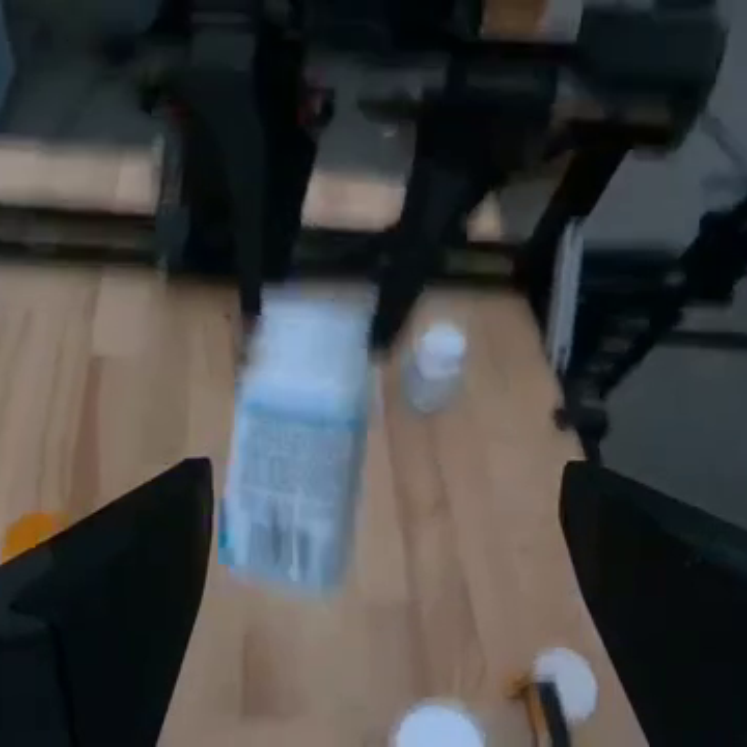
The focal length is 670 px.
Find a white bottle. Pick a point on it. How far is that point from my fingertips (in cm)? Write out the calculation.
Where the fingertips would meet: pixel (400, 497), depth: about 11.0 cm
White bottle: pixel (299, 422), depth: about 19.2 cm
Forward = object depth - fingertip depth = 19.2 - 11.0 = 8.2 cm
Right of the fingertips: about -2.1 cm
Down from the fingertips: about -0.7 cm
Straight-line distance = sqrt(forward^2 + right^2 + down^2) = sqrt(8.2^2 + (-2.1)^2 + (-0.7)^2) = 8.5 cm
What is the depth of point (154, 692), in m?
0.080
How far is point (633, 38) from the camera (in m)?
0.164
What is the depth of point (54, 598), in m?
0.061
